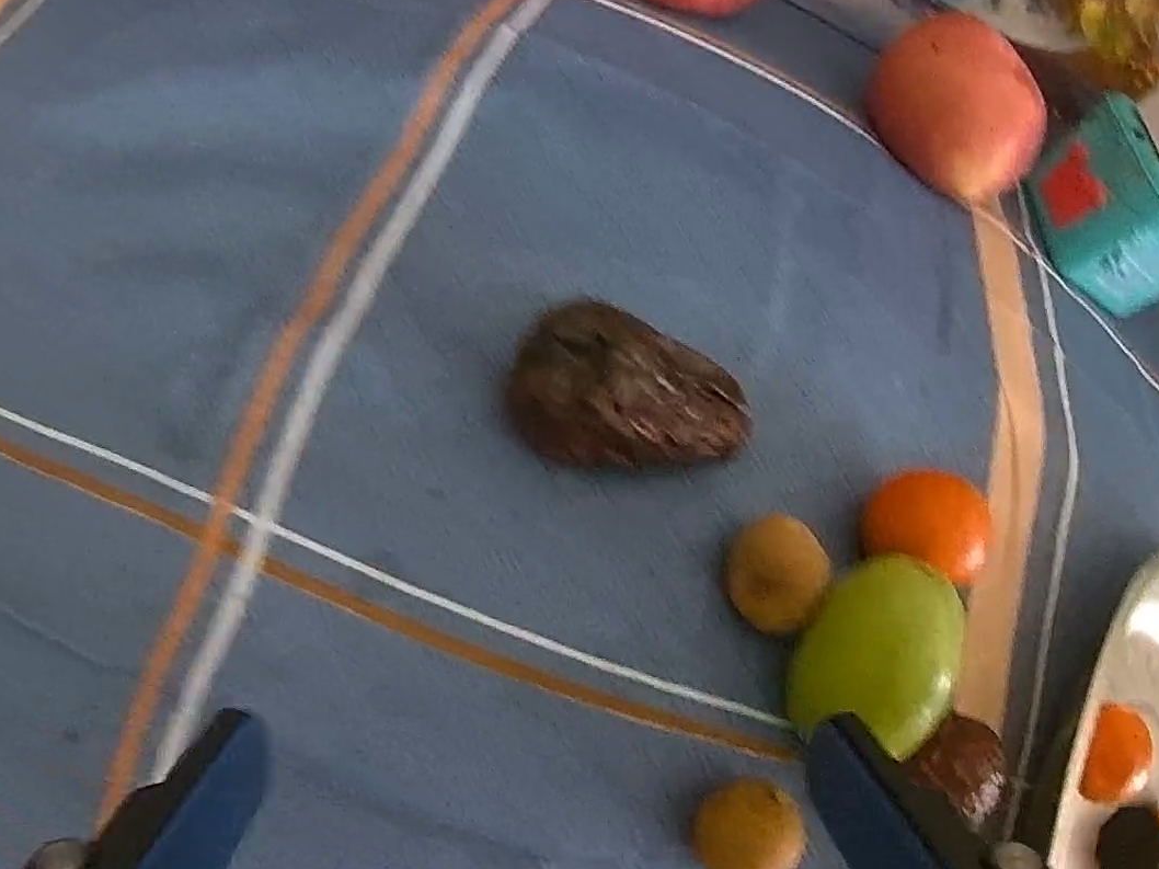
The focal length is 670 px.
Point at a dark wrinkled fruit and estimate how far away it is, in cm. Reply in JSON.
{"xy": [598, 388], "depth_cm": 12.9}
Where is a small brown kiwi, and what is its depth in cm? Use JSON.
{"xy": [781, 571], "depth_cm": 14.2}
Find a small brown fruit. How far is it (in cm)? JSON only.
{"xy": [750, 838], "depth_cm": 12.4}
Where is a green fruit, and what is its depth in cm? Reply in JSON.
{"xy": [879, 655], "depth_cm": 12.4}
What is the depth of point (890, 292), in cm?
18.5
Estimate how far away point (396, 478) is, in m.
0.14
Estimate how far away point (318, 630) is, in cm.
13.3
